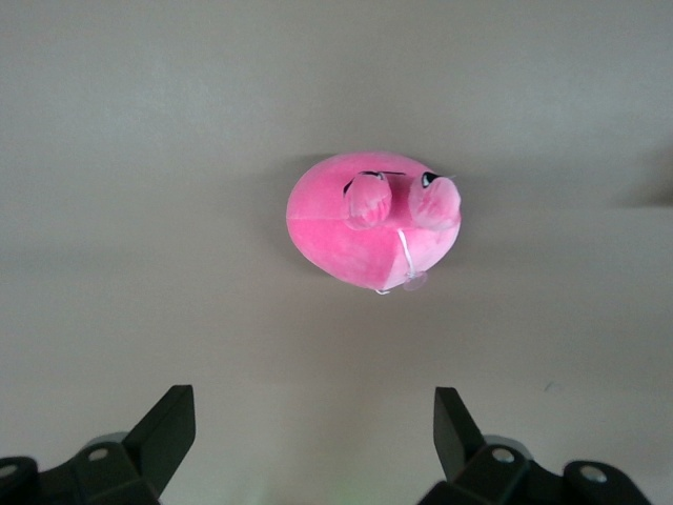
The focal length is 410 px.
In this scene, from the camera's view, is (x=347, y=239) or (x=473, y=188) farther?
(x=473, y=188)

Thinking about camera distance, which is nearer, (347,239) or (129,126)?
(347,239)

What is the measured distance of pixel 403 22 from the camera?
0.467m

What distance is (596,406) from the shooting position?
63.0 cm

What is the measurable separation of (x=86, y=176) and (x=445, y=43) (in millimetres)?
461

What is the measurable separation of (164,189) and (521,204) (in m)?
0.458

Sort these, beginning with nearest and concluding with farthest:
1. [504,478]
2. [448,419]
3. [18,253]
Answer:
[504,478]
[448,419]
[18,253]

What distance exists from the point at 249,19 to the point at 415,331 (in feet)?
1.465

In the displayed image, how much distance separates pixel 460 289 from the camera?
0.564 m

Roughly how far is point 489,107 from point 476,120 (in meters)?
0.021

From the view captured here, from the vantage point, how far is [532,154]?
1.698 feet

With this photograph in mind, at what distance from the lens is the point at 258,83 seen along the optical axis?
0.477m

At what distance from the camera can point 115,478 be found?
0.095 metres

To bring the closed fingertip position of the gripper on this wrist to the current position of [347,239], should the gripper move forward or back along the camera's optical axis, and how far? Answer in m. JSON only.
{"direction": "forward", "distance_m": 0.235}

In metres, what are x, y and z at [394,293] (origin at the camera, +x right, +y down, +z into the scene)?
(0.076, 0.049, 0.560)

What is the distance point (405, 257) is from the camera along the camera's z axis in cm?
39.8

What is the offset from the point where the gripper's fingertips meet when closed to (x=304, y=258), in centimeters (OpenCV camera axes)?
(-3.6, -6.1, 37.6)

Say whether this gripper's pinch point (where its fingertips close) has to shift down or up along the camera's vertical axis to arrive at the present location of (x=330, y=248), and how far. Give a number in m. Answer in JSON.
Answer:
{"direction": "up", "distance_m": 0.071}

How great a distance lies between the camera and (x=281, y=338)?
57.0cm

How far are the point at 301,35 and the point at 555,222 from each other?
0.402m

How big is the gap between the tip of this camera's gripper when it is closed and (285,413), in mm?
478

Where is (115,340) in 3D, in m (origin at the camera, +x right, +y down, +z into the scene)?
(-0.310, 0.115, 0.559)

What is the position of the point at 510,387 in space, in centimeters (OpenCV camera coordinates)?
(25.8, 19.7, 61.2)

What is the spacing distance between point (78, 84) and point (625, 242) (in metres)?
0.725

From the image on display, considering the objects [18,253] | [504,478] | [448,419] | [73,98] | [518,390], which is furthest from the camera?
[518,390]

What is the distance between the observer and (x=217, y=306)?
21.75 inches

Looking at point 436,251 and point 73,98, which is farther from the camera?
point 73,98
